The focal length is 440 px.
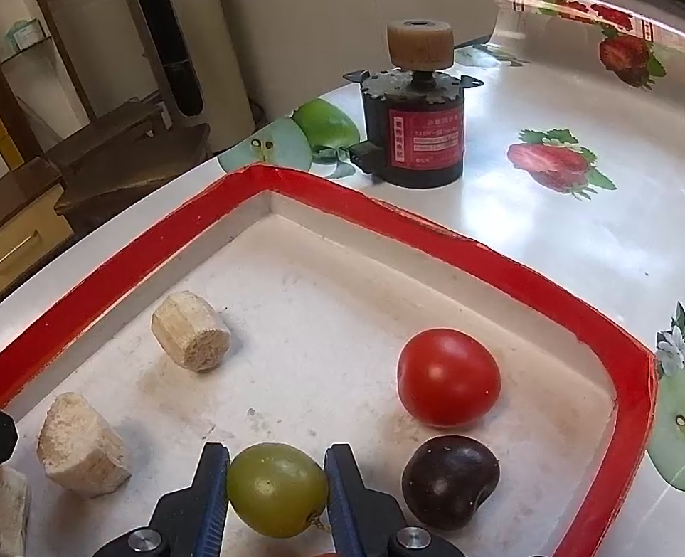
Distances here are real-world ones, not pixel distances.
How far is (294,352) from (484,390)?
7.5 centimetres

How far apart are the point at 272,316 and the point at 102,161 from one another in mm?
1121

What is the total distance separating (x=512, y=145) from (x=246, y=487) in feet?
0.886

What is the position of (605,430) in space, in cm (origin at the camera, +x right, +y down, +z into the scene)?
(9.8, 5.0, 13.1)

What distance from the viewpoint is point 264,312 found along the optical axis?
183mm

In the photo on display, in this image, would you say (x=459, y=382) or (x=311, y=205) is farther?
(x=311, y=205)

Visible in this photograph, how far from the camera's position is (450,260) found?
17.2 cm

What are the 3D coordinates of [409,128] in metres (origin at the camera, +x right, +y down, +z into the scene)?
(0.037, -0.080, 0.222)

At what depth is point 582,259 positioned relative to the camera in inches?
7.76

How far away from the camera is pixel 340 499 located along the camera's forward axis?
92 millimetres

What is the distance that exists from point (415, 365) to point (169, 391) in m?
0.096

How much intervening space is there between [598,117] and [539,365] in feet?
0.906

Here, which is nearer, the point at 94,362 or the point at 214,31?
the point at 94,362

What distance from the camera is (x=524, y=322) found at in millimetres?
158

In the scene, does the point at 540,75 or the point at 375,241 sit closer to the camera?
the point at 375,241

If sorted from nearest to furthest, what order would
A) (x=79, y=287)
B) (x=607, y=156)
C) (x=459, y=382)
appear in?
(x=459, y=382) < (x=79, y=287) < (x=607, y=156)

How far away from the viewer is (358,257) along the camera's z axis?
201 millimetres

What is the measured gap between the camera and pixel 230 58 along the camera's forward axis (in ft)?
5.517

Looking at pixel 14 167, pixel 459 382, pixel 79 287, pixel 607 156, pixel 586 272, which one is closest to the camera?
pixel 459 382

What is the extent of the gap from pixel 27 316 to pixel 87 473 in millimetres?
111

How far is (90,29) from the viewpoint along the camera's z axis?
1.476 meters

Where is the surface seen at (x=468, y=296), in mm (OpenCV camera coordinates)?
(51, 6, 173)

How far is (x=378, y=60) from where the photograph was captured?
1471mm
